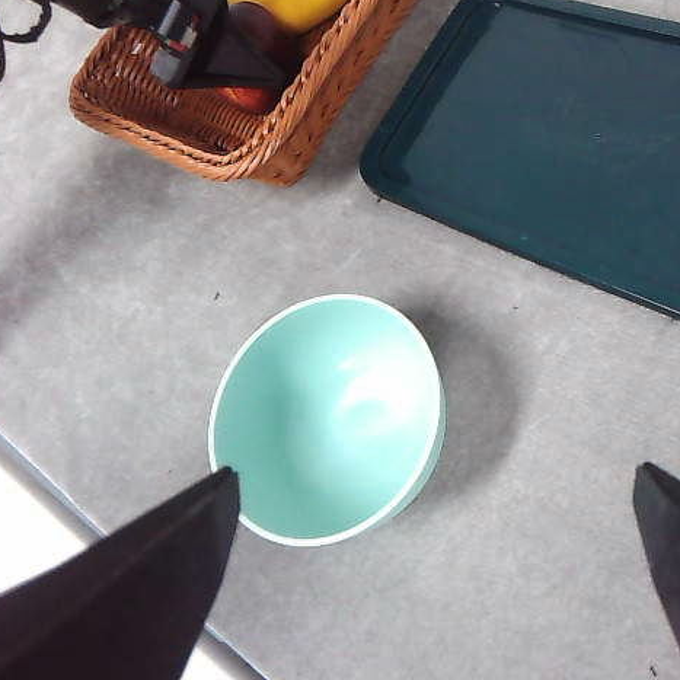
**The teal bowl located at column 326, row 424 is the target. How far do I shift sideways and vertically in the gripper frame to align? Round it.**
left: 0.06 m; down: 0.11 m

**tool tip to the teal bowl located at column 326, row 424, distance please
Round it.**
about 0.25 m

